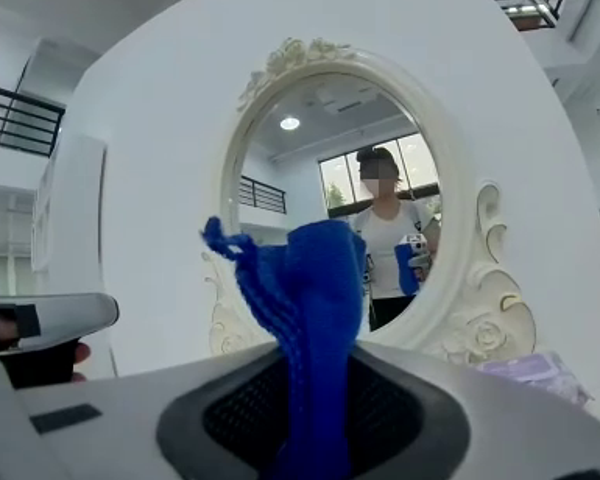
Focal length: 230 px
sensor-to-point x=141, y=117 distance: 32.0 inches
point x=488, y=292 distance from lens: 11.1 inches
point x=200, y=42 camera range: 26.1 inches
spatial distance point x=200, y=42 to point x=264, y=309: 39.3 inches
